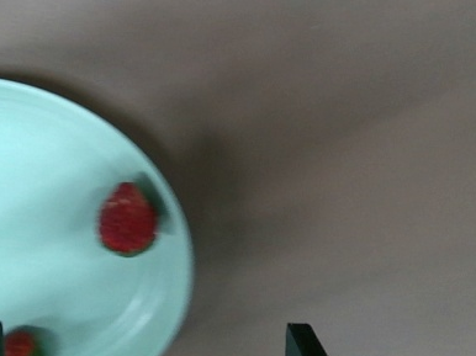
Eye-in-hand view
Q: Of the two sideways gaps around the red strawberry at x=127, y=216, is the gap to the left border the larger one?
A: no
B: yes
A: A
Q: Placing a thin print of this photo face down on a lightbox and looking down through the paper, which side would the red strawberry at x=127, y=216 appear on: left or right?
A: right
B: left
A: A
